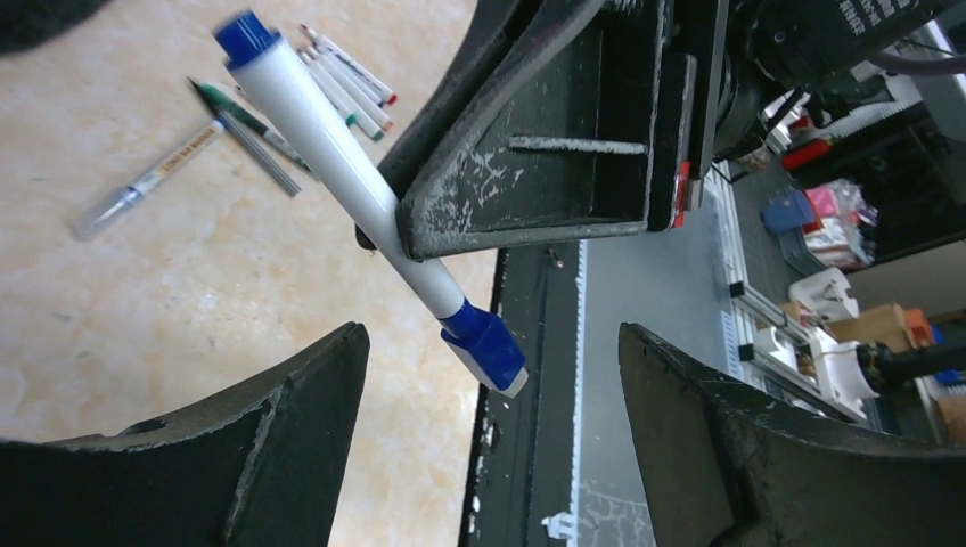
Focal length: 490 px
| fingertip-to-blue cap near (x=477, y=333) lateral offset | 0.3 cm to the left |
| fingertips → the green pen near (x=215, y=99) | 36.7 cm |
| the blue cap near (x=477, y=333) z-depth | 12.2 cm |
